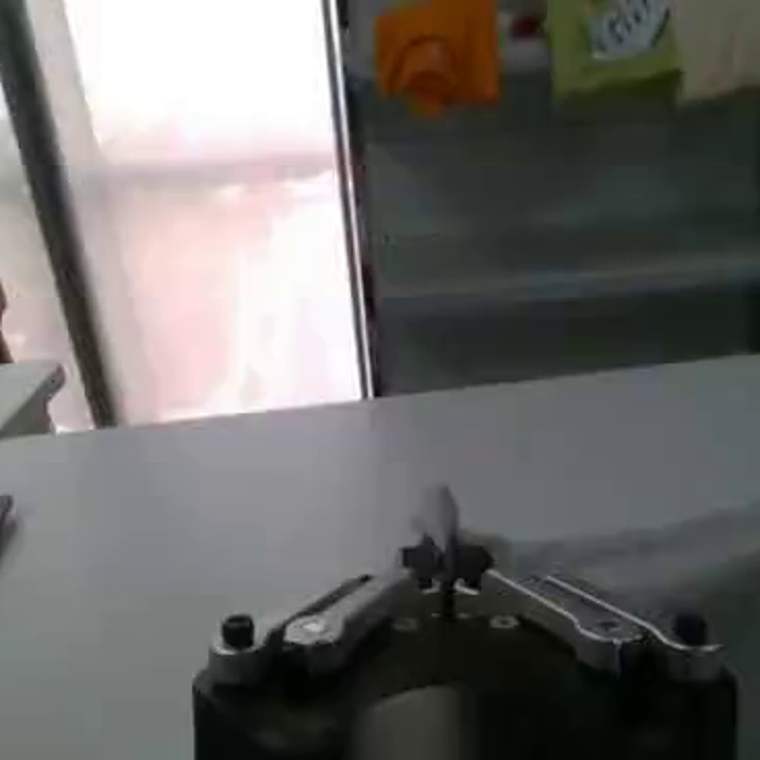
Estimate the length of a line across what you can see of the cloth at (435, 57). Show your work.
True size: about 17.5 cm
Edges: (377, 60), (497, 54)
Size in the image = sqrt((497 - 377)^2 + (60 - 54)^2) = 120 px
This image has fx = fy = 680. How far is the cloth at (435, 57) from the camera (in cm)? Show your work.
Distance = focal length * true size / size in the image = 680 * 17.5 / 120 = 99.2 cm
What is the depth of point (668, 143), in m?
1.441
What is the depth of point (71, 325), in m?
1.682
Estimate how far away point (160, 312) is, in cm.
169.8
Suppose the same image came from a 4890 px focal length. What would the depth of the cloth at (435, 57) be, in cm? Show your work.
Distance = focal length * true size / size in the image = 4890 * 17.5 / 120 = 713.1 cm
